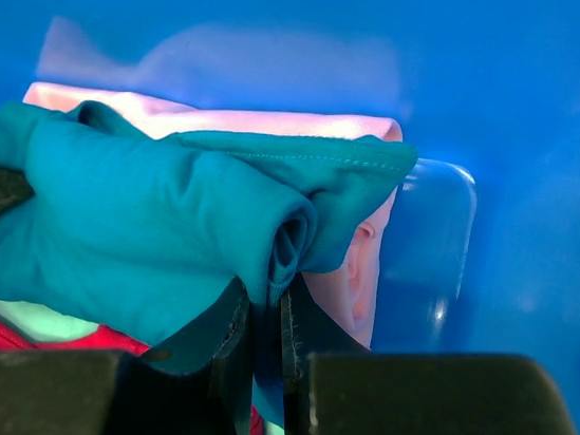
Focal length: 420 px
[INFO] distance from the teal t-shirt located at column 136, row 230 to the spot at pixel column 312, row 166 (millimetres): 72
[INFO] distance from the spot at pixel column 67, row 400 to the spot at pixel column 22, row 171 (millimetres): 207
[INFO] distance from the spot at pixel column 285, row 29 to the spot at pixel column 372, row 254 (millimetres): 92
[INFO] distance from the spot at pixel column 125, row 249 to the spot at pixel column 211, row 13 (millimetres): 94
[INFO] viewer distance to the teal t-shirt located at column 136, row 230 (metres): 0.16
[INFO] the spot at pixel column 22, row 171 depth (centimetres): 21
